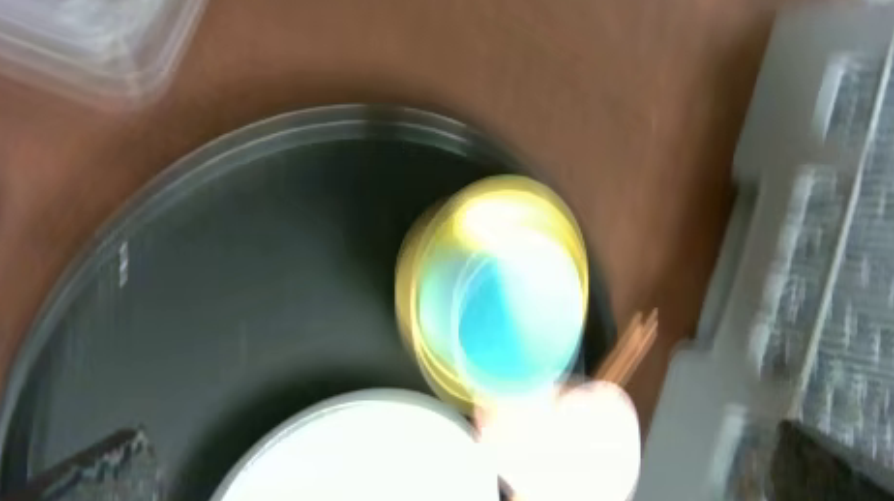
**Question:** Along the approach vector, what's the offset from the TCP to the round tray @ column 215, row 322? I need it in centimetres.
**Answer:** About 18.3 centimetres along the axis.

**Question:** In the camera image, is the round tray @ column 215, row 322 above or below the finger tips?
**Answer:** The round tray @ column 215, row 322 appears above the finger tips in the camera image.

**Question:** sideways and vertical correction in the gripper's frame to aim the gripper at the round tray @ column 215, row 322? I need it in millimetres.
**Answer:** The in-plane displacement from the gripper axis to the round tray @ column 215, row 322 amounts to 122 millimetres left and 99 millimetres down.

